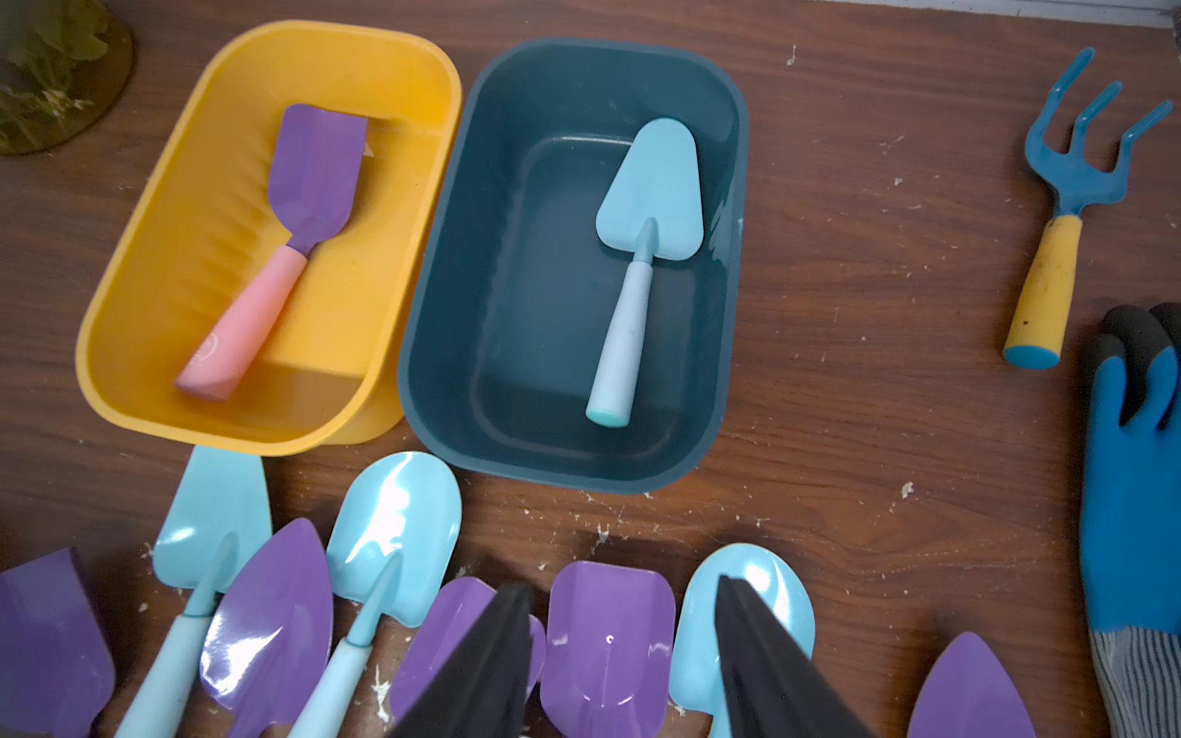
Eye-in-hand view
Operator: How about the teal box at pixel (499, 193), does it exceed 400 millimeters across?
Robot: no
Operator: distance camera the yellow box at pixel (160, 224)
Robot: The yellow box at pixel (160, 224) lies at roughly 248 millimeters from the camera.
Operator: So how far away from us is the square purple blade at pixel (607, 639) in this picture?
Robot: The square purple blade at pixel (607, 639) has a depth from the camera of 228 millimeters.
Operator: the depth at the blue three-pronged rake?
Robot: The blue three-pronged rake lies at roughly 305 millimeters from the camera.
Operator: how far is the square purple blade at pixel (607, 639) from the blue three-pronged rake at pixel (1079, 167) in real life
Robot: The distance from the blue three-pronged rake to the square purple blade at pixel (607, 639) is 453 millimeters.
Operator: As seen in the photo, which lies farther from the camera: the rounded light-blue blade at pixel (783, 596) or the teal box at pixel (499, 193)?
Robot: Comparing how far the rounded light-blue blade at pixel (783, 596) and the teal box at pixel (499, 193) are from the camera, the farther is the teal box.
